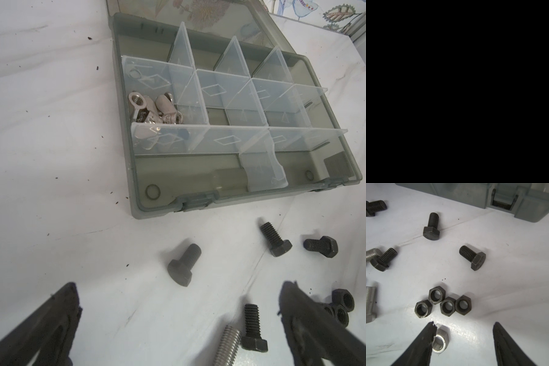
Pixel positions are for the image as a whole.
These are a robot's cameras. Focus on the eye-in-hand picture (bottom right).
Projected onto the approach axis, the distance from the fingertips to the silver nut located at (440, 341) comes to 2.4 cm.
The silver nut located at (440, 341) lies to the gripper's left.
